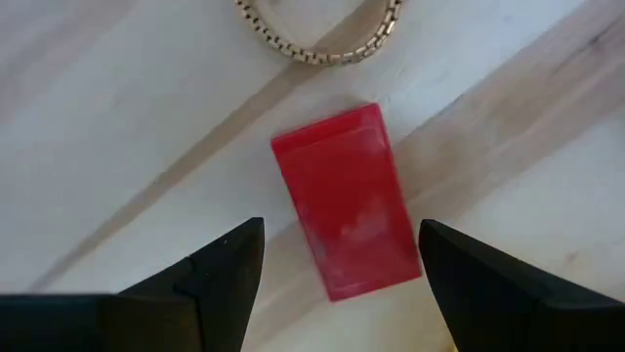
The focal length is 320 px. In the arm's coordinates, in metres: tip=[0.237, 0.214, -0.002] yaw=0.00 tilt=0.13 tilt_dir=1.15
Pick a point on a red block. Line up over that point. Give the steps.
Red block: at (335, 155)
Spot straight below the gripper: (343, 230)
Gap right in the image: about -0.004 m
Gap up in the image: about 0.027 m
Image right, in the arm's axes = (cos(yaw), sin(yaw)) = (cos(0.00), sin(0.00)) = (1.000, 0.000)
Image up, in the arm's axes = (-sin(yaw), cos(yaw)) = (0.000, 1.000)
Move = gap right * image right + gap up * image up = -0.004 * (1.000, 0.000) + 0.027 * (0.000, 1.000) = (-0.004, 0.027) m
Goal = tip + move = (0.237, 0.214) + (-0.004, 0.027) = (0.233, 0.241) m
Length of the move = sqrt((-0.004)^2 + 0.027^2) = 0.027 m
Lined up before moving (within 0.02 m)? 0.027 >= 0.02, so no
